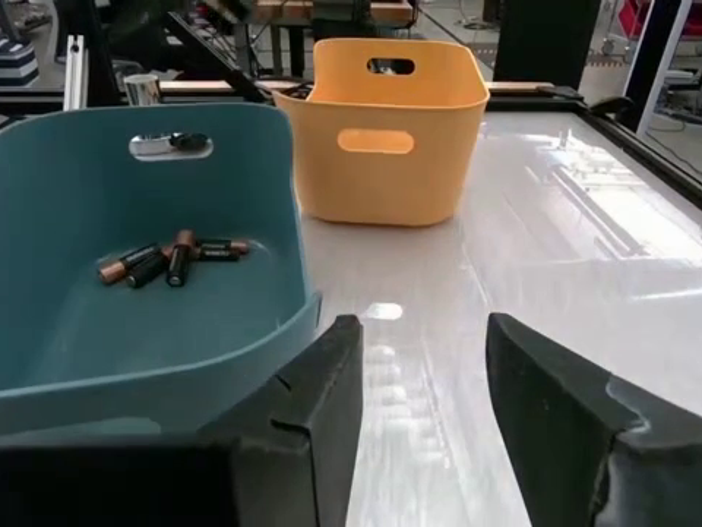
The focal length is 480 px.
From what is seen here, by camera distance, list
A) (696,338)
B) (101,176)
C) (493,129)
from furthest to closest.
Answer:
(493,129)
(101,176)
(696,338)

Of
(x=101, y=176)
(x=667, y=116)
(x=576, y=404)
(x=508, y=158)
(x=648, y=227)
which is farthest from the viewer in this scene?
(x=667, y=116)

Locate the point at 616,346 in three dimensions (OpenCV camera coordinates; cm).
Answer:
(18.2, 5.6, 31.1)

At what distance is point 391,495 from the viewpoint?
0.238 metres

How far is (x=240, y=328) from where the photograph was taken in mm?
333

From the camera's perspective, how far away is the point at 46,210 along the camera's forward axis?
1.126ft

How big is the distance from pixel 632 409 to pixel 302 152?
36.9 centimetres

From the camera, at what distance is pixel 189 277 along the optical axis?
0.383 meters

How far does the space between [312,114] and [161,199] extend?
139 millimetres

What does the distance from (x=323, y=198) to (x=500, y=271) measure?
0.553ft

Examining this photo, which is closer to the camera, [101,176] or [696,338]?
[696,338]

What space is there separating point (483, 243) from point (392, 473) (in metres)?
0.233

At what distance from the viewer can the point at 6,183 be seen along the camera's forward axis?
0.312m

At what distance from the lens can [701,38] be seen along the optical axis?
3079mm

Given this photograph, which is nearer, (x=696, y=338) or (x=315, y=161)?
(x=696, y=338)

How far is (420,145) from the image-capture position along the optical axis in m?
0.386

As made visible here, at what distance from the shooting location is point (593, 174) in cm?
52.6

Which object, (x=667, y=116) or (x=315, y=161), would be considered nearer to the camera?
(x=315, y=161)

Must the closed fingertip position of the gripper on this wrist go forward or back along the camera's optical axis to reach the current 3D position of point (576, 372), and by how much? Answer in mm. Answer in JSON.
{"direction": "back", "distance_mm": 36}

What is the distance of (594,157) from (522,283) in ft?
0.952

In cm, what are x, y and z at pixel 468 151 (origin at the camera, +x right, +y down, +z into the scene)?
(9.8, -9.3, 38.8)

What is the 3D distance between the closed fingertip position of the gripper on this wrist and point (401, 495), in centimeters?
16.3

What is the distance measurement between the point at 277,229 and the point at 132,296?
0.119m

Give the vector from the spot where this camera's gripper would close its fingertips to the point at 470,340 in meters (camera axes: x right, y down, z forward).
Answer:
(0.064, 0.034, 0.214)

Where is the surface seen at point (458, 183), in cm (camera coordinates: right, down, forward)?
(9.4, -7.0, 41.0)

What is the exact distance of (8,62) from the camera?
3084 mm

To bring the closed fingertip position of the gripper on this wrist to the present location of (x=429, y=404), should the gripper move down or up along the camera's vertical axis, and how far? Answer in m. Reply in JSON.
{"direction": "down", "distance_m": 0.066}
